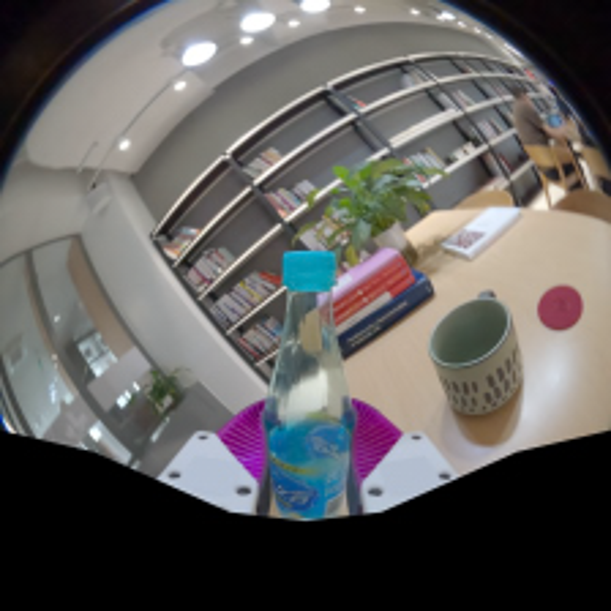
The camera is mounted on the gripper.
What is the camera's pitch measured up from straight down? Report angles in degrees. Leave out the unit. 80
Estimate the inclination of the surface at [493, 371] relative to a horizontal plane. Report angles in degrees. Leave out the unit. 89
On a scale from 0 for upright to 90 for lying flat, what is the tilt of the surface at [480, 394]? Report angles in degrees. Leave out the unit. 2
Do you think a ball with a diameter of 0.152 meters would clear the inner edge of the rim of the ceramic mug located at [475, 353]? No
